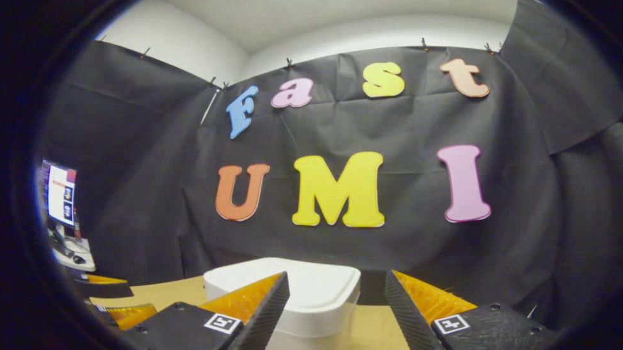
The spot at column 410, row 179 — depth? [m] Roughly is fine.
0.64 m.

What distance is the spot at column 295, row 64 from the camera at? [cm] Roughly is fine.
113 cm.

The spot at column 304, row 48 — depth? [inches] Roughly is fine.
63 in.

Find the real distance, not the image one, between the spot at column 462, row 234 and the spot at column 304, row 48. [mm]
2031 mm.

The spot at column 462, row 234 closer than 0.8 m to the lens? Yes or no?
Yes.

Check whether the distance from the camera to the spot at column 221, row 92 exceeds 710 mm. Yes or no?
Yes.

